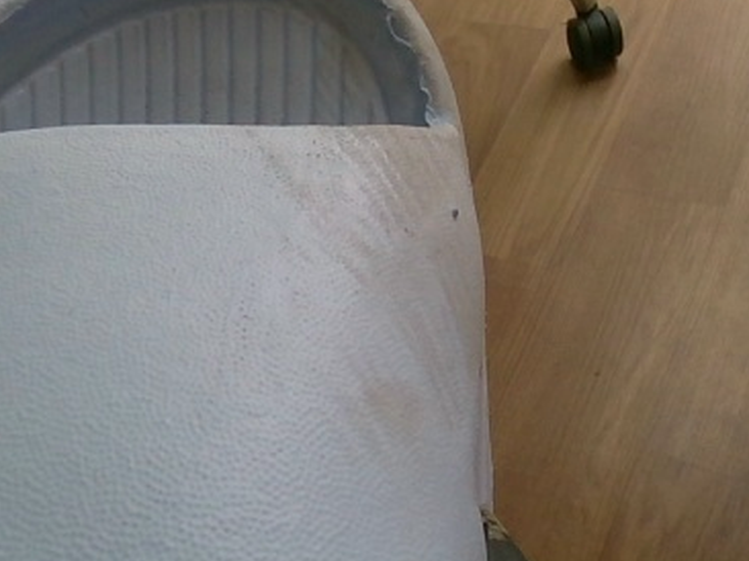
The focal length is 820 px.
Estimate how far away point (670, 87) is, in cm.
72.9
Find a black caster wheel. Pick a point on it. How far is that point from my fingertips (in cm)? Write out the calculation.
Where the fingertips would meet: at (428, 537), depth ≈ 10.2 cm
Black caster wheel: at (592, 31), depth ≈ 73.1 cm
Forward = object depth − fingertip depth = 73.1 − 10.2 = 62.9 cm
Right of the fingertips ≈ 20.3 cm
Down from the fingertips ≈ -32.1 cm
Distance = √(forward² + right² + down²) = √(62.9² + 20.3² + (-32.1)²) = 73.5 cm
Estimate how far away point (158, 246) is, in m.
0.07
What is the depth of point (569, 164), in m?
0.71
